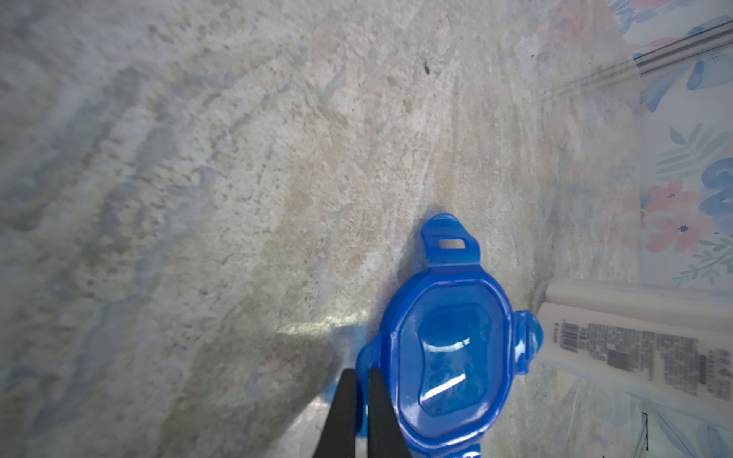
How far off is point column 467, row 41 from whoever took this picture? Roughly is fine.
6 in
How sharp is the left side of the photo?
Soft and blurry
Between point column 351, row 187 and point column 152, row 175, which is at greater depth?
Point column 351, row 187
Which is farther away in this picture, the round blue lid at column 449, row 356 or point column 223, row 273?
The round blue lid at column 449, row 356
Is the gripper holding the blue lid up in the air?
No, the blue lid is resting on the surface.
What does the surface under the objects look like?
It is a mottled grey and beige surface that looks like stone.
